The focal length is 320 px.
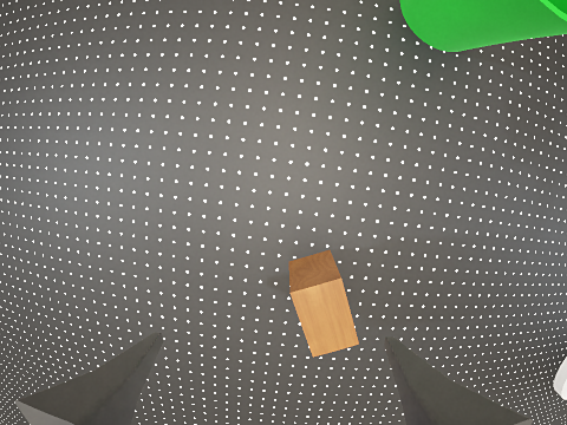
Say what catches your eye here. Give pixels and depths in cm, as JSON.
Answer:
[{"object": "block", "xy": [321, 303], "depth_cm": 15.4}]

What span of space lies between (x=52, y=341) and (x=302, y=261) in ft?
0.768

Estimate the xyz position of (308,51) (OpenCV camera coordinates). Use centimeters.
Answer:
(1.4, -9.2, 16.5)

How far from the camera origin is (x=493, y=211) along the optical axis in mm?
186

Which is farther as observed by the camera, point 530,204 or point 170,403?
point 170,403

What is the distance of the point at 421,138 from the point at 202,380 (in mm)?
231

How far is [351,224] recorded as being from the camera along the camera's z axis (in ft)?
0.616

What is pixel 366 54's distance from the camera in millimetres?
165

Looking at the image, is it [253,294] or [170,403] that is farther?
[170,403]

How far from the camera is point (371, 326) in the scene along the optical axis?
8.03 inches

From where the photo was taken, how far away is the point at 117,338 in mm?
209

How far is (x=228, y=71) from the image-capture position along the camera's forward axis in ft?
0.552

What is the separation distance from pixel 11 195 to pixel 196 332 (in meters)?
0.181

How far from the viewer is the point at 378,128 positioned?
0.175m

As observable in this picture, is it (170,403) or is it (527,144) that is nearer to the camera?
(527,144)

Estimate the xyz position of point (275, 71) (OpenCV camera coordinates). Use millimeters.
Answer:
(-5, -80, 168)

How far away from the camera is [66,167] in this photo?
180 mm

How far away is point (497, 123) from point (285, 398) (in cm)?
25.5
